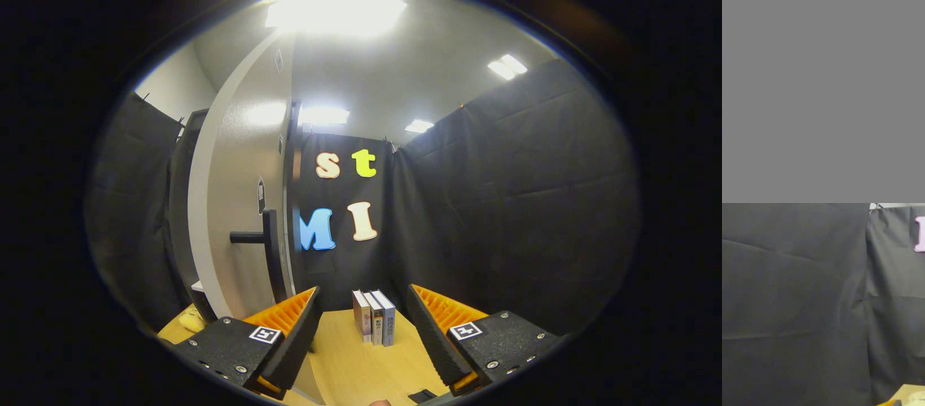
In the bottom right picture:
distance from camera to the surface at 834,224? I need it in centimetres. Roughly 125.8 centimetres
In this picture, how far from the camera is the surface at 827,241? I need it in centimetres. Roughly 120.2 centimetres
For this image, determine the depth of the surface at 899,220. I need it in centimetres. Roughly 134.2 centimetres
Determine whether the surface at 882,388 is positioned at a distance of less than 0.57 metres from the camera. No
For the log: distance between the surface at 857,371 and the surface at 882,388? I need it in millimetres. Roughly 240 millimetres
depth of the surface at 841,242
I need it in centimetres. Roughly 129.0 centimetres
